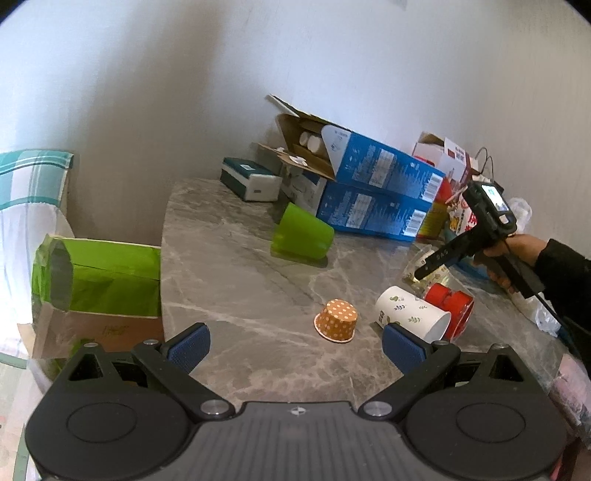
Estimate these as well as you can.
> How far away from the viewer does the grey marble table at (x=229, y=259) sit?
0.375 m.
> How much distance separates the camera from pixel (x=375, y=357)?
0.286 m.
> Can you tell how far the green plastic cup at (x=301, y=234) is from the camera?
0.402 m.
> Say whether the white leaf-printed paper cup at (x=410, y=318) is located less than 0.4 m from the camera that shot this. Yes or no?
Yes.
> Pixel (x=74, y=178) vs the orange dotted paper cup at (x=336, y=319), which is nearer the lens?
The orange dotted paper cup at (x=336, y=319).
